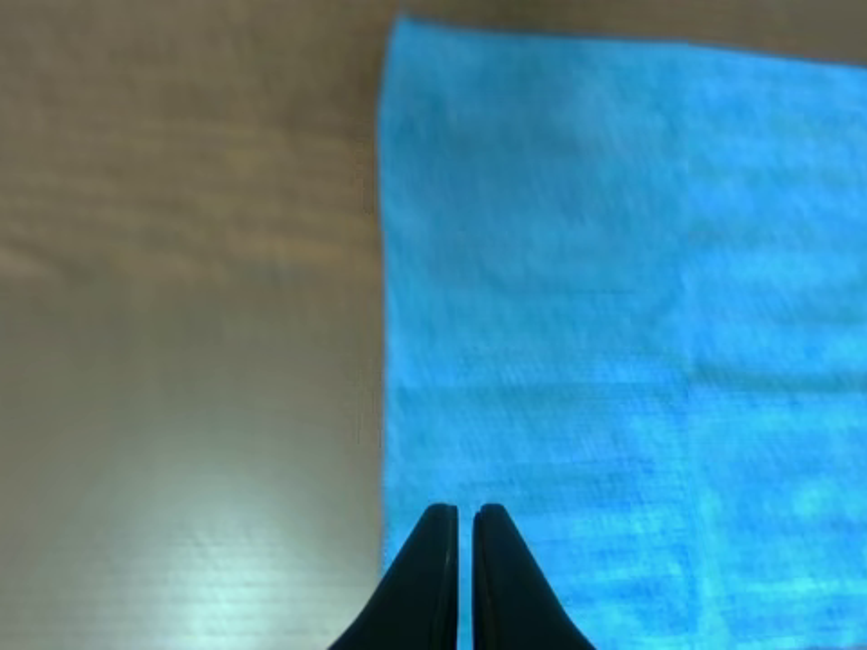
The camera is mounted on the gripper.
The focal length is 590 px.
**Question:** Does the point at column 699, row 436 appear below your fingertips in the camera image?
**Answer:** no

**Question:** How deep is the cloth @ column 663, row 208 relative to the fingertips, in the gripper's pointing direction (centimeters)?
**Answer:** about 21.7 centimeters

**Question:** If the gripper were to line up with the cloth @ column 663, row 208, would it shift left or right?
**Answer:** right

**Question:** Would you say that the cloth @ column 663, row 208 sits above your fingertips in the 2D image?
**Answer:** yes

